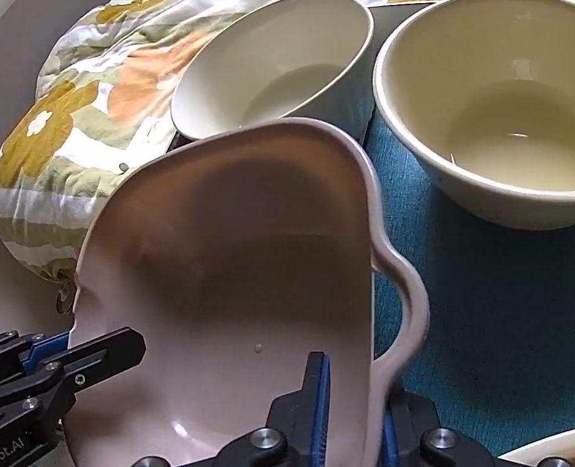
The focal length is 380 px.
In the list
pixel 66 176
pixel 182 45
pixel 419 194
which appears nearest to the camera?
pixel 419 194

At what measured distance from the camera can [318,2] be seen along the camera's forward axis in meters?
0.181

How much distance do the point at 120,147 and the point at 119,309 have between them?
0.556 metres

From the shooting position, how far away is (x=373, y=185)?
106 millimetres

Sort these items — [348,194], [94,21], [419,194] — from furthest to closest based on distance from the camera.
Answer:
[94,21], [419,194], [348,194]

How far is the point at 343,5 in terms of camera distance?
17.0 centimetres

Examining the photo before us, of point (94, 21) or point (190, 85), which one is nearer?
point (190, 85)

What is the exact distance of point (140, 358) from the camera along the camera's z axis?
0.156 metres

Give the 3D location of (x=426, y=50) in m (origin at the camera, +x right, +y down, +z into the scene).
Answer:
(0.054, -0.078, 0.138)

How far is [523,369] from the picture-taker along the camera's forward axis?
0.374 ft

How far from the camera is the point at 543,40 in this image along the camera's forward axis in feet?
0.396

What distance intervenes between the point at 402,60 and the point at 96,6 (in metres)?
1.290

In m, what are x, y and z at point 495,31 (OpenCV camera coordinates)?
(0.085, -0.091, 0.130)

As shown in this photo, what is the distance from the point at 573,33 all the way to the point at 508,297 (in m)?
0.119

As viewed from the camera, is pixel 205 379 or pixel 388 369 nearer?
pixel 388 369

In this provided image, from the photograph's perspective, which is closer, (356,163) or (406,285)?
(406,285)

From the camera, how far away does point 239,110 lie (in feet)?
0.725

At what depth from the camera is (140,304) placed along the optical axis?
182 mm

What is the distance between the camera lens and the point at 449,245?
14.8 cm

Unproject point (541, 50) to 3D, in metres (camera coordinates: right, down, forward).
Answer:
(0.105, -0.084, 0.123)

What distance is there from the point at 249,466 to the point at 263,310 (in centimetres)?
10.8

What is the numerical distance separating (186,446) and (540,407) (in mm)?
154

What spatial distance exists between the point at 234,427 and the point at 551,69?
0.702 ft
